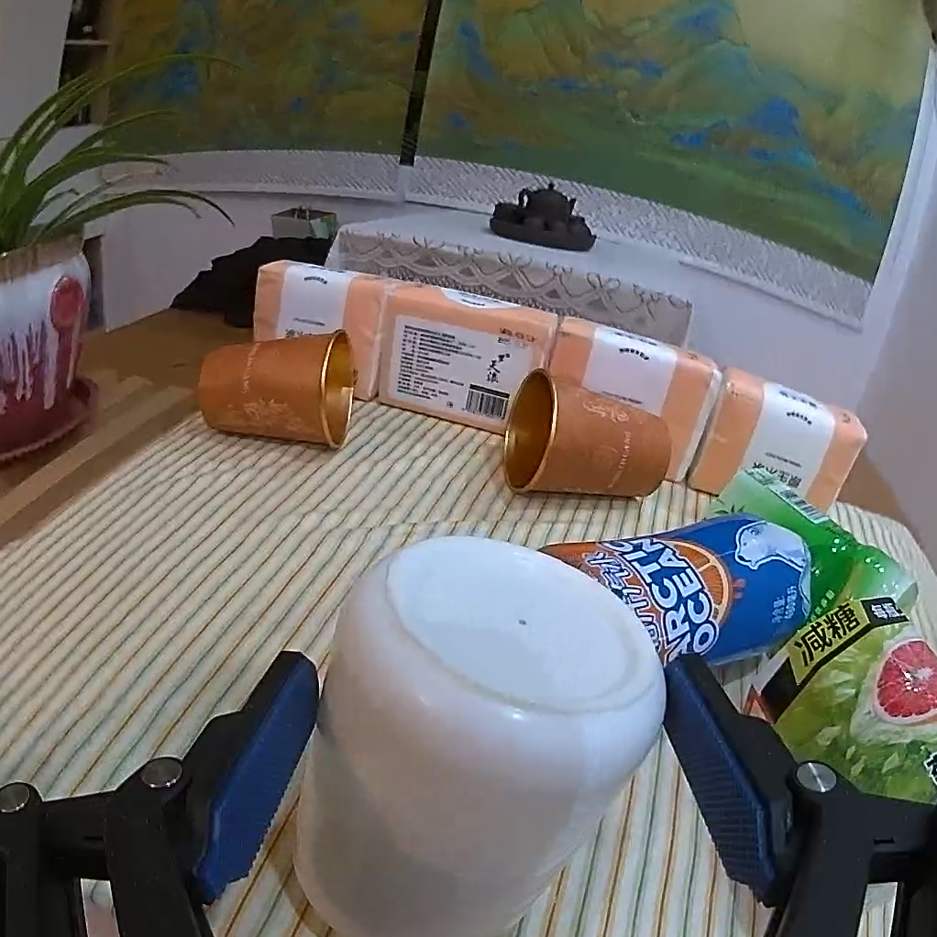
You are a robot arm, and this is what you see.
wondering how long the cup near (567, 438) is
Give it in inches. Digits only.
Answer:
4.1
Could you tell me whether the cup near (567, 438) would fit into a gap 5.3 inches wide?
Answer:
Yes
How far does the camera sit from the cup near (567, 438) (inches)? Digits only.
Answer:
11.8
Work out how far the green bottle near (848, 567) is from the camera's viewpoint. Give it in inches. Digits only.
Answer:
9.0
